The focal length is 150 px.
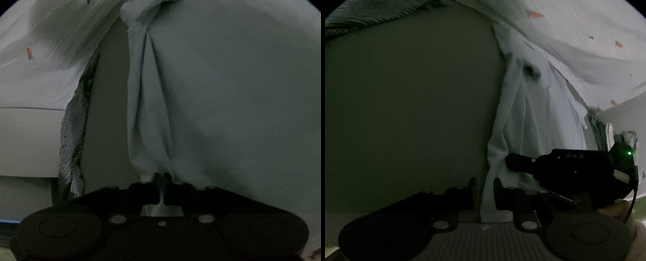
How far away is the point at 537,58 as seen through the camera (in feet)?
1.498

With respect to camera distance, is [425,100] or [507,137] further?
[507,137]

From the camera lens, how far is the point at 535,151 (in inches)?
9.85

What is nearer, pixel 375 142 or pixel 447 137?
pixel 375 142

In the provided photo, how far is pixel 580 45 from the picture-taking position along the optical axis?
48.5cm

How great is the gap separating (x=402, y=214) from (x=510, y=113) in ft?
0.714

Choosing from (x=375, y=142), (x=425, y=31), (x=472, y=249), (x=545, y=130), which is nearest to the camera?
(x=472, y=249)

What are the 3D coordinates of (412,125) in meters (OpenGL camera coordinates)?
(-0.077, 0.020, -0.142)

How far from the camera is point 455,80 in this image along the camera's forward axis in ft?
0.643

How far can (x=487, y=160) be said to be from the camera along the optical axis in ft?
0.615

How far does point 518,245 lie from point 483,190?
120 millimetres

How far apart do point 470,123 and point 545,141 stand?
0.542ft

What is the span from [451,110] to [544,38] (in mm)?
630

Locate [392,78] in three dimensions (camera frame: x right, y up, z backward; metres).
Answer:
(-0.114, 0.081, -0.143)

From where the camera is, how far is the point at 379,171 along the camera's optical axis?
11.1 centimetres

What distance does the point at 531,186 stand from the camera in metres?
0.214

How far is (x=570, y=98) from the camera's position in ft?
1.738

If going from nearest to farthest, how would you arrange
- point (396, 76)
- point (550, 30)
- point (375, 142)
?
1. point (375, 142)
2. point (396, 76)
3. point (550, 30)

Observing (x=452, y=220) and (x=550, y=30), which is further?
(x=550, y=30)

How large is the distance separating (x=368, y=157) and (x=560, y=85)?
0.616m

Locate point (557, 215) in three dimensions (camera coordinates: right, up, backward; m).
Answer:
(0.035, -0.035, -0.063)

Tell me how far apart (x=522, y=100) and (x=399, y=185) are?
0.253 m

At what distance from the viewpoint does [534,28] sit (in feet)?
1.567
